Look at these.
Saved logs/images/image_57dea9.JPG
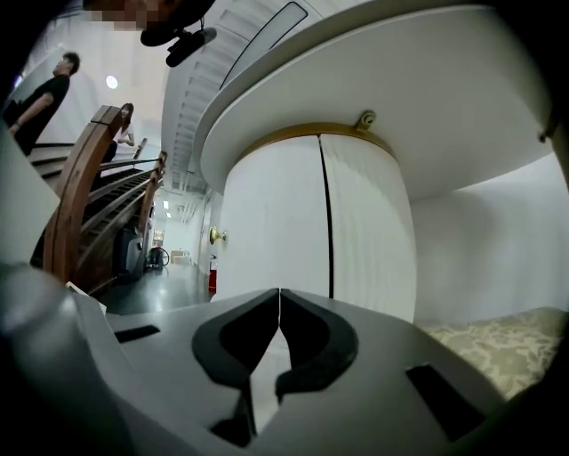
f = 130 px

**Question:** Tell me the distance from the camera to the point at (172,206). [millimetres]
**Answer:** 3722

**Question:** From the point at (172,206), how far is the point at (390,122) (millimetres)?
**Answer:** 5304

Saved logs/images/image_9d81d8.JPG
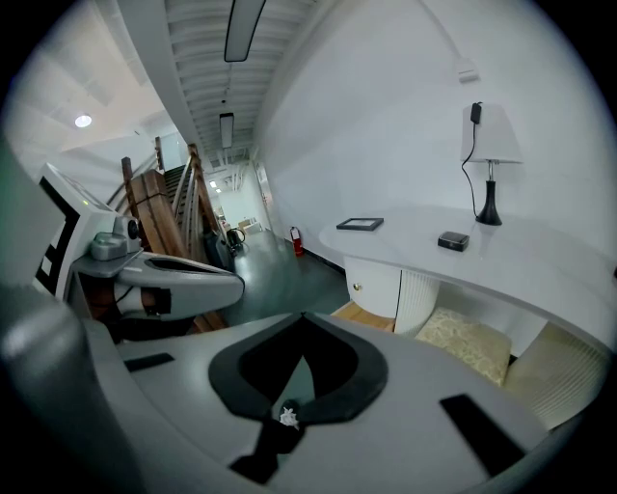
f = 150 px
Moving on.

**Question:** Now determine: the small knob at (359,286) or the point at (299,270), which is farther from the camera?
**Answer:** point at (299,270)

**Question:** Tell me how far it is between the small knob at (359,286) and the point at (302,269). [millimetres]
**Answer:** 1428

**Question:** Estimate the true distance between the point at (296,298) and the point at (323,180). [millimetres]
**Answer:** 1159

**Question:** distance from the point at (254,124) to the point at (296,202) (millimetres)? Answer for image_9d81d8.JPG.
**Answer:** 2119

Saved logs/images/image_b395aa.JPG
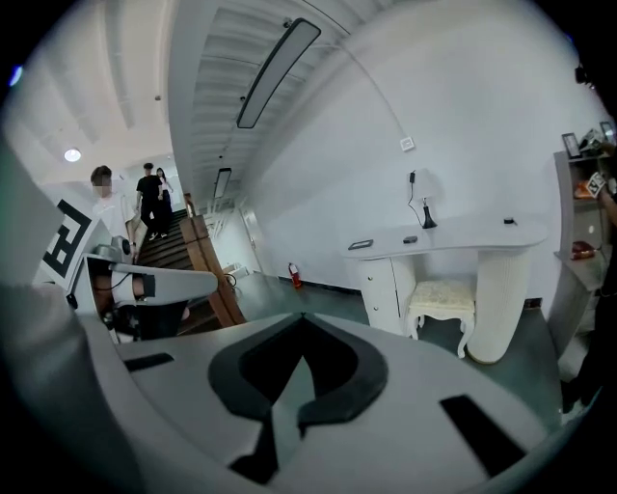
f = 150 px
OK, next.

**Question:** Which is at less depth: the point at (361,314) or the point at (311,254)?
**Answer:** point at (361,314)

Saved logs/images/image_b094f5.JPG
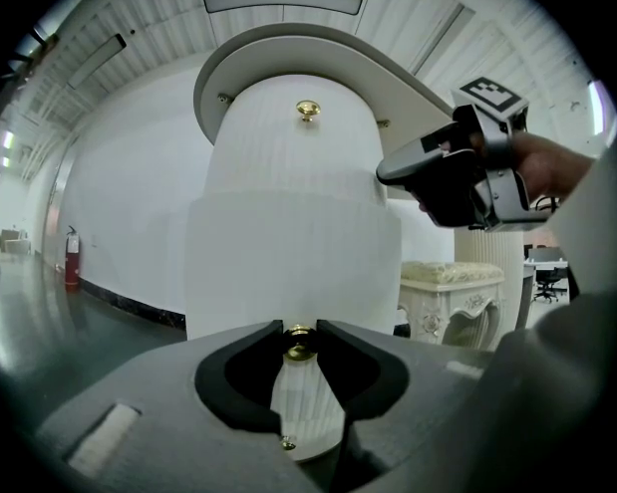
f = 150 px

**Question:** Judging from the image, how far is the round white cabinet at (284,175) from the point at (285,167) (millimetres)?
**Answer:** 9

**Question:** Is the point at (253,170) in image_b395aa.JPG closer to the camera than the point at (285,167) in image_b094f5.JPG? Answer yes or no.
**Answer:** No

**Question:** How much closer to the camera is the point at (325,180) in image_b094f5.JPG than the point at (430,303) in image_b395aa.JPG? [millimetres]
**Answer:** 481

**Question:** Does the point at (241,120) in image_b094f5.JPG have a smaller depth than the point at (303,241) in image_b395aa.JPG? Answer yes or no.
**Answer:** Yes

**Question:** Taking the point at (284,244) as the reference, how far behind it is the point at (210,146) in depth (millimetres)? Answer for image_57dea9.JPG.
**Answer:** 68

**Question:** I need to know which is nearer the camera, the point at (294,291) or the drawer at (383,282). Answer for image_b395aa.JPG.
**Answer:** drawer at (383,282)

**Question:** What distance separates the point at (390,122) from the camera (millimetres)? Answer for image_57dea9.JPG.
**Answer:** 124

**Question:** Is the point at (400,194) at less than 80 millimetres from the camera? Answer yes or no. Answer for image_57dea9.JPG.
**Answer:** No

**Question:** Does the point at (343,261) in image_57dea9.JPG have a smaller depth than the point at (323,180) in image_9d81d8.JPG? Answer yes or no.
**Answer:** Yes

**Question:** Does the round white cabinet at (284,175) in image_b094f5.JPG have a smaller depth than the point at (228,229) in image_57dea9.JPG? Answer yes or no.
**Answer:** Yes

